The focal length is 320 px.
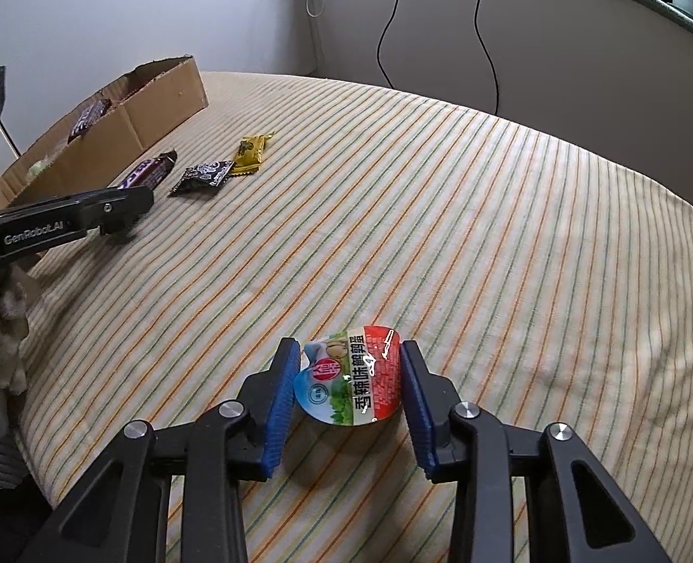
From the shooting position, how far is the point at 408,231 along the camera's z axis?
0.168 m

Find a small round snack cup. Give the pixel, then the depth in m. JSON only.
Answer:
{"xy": [350, 382], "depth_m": 0.101}

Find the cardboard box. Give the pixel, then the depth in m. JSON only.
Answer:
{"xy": [158, 97], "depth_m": 0.238}

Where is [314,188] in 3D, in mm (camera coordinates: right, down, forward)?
(-20, -58, 194)

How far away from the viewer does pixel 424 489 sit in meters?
0.098

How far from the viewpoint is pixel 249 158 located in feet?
0.697

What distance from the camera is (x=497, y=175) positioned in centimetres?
18.7

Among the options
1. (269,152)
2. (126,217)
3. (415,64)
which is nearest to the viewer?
(126,217)

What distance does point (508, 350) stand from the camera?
0.125m

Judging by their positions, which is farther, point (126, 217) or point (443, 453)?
point (126, 217)

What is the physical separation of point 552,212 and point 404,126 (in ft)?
0.419

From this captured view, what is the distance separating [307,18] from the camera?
52.1 cm

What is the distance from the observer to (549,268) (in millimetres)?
144

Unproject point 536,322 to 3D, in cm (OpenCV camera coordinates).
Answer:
(8.7, 1.9, 12.9)

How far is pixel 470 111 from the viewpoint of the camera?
23.5 cm

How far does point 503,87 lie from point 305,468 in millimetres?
600

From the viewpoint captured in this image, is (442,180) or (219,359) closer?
(219,359)

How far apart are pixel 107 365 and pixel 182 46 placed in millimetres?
497

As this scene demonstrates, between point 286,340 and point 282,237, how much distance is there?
7.6 cm
